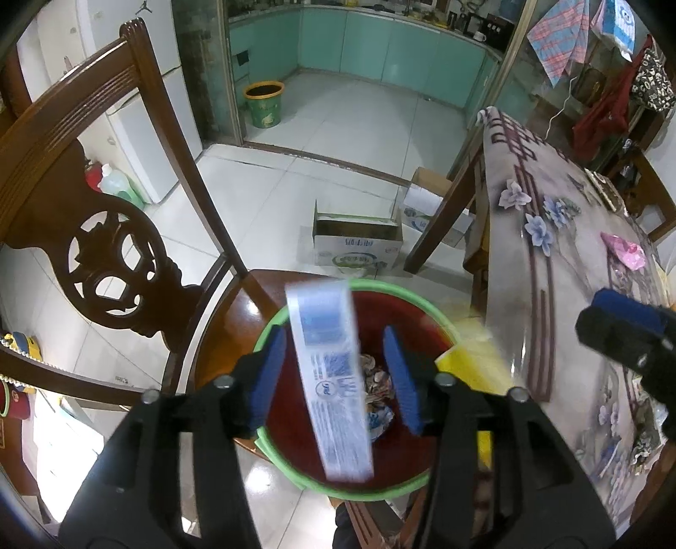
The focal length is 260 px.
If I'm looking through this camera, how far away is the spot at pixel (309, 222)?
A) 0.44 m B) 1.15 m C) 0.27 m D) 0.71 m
B
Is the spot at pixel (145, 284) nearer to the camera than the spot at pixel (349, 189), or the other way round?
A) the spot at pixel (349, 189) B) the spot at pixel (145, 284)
B
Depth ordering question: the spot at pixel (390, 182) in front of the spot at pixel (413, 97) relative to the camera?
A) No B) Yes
B
